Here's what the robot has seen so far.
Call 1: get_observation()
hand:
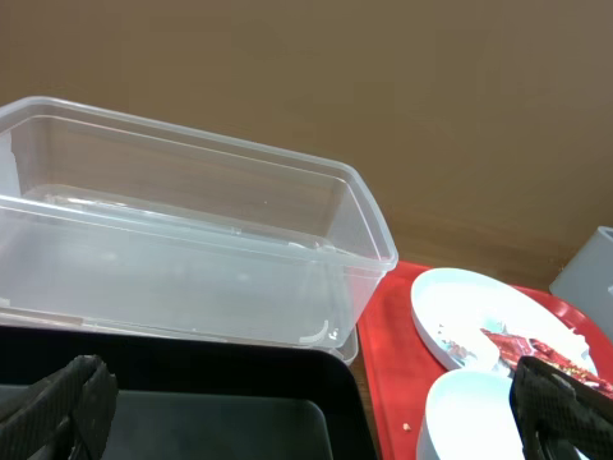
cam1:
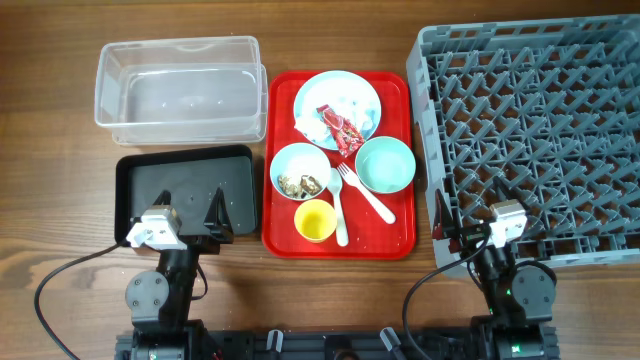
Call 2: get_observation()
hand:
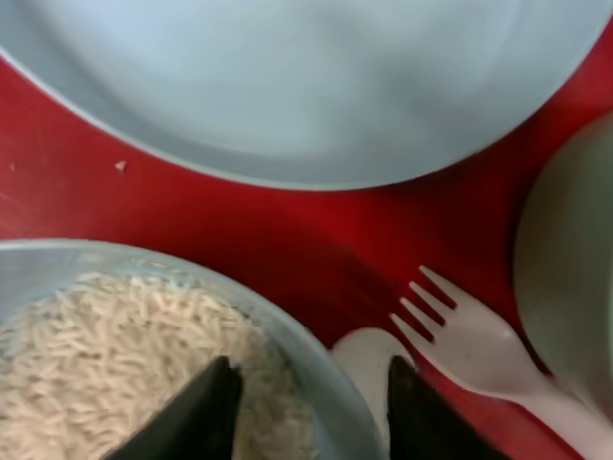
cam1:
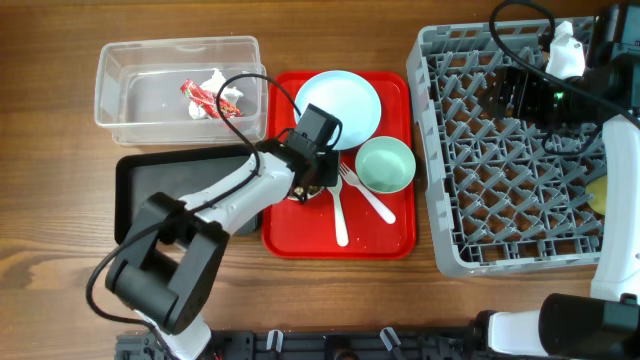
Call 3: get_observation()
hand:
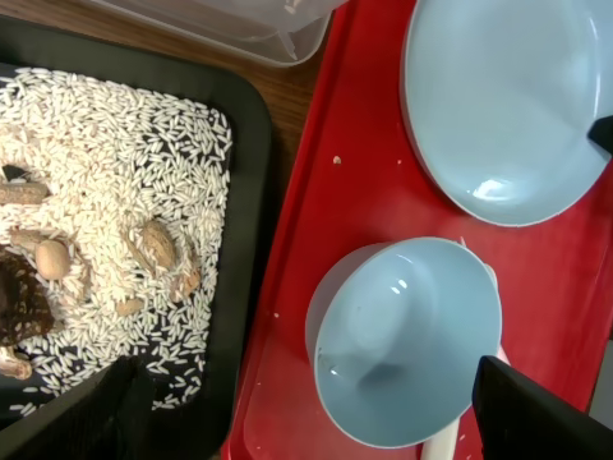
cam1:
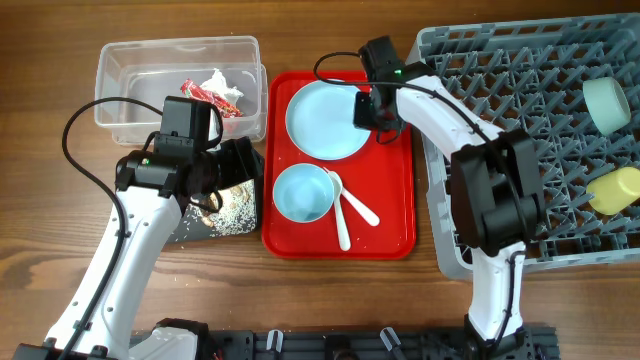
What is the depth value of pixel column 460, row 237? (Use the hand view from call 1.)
0.609m.
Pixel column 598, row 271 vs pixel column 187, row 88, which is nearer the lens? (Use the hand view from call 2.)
Pixel column 598, row 271.
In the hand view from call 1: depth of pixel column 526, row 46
0.549m.
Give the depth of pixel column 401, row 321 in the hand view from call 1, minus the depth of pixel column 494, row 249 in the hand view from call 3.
0.107m.
